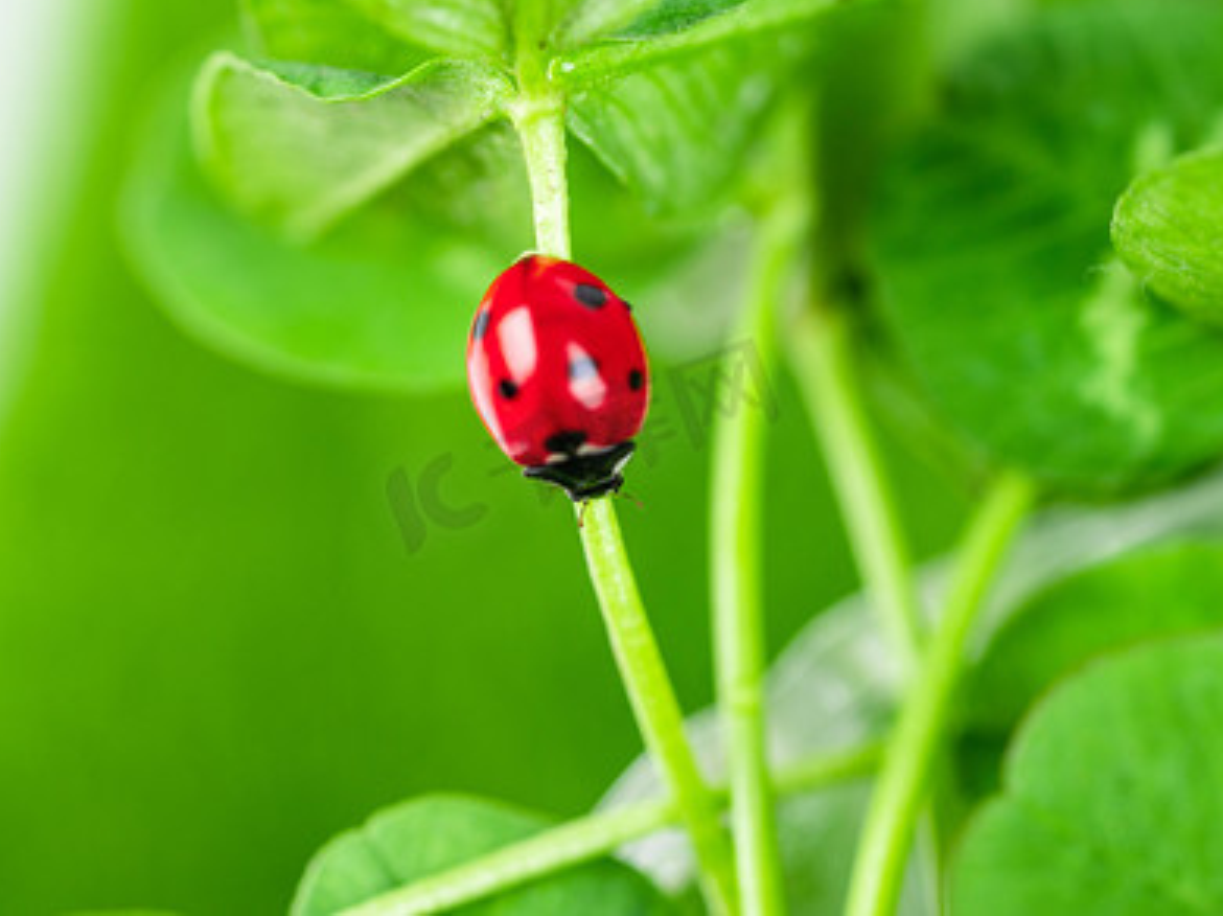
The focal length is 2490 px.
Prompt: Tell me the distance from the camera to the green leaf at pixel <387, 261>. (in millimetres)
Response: 84 millimeters

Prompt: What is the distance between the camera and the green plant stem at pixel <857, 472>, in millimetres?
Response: 80 millimeters

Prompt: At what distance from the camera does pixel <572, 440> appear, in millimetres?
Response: 60 millimeters

